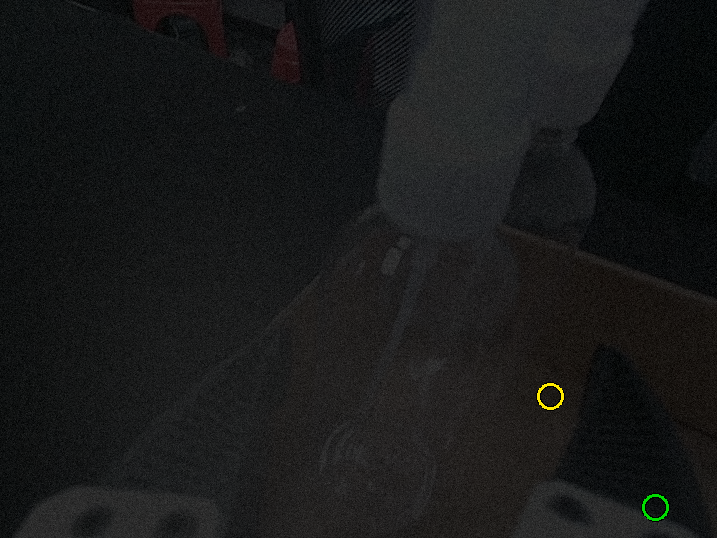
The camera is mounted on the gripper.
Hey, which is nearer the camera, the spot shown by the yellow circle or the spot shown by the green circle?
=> the spot shown by the green circle
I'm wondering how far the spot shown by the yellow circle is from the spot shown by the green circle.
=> 11.8 cm
